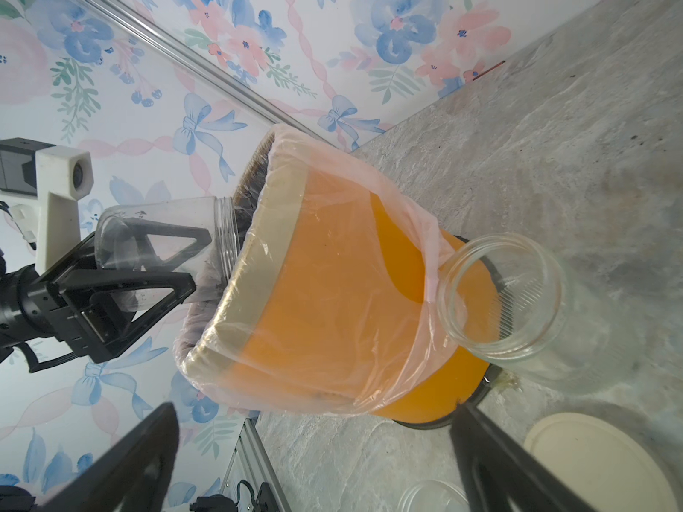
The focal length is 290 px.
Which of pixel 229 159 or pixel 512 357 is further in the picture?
pixel 229 159

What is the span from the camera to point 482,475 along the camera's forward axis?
85 mm

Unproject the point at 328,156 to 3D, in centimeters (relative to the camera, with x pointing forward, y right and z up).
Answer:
(21.6, -1.1, 7.0)

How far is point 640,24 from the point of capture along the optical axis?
30.0 centimetres

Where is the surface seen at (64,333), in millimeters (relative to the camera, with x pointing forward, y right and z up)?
(197, -204, -53)

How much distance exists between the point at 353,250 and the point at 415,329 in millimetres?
79

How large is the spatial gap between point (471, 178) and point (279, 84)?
19.76 inches

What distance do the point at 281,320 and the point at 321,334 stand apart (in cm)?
3.1

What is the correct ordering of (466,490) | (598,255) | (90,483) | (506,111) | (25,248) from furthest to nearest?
(25,248) > (506,111) > (598,255) > (466,490) > (90,483)

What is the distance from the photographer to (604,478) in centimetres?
20.2

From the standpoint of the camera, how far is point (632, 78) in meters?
0.29

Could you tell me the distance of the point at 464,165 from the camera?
0.42m

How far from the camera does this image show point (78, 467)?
1.842ft

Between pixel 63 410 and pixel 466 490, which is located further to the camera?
pixel 63 410

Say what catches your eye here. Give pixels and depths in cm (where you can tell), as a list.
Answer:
- clear jar [160, 221]
- back jar [502, 297]
- loose pink plastic liner [396, 213]: 23.1 cm

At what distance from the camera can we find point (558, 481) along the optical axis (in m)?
0.07

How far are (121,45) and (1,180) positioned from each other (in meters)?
0.63

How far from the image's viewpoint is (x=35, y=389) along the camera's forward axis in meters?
0.52
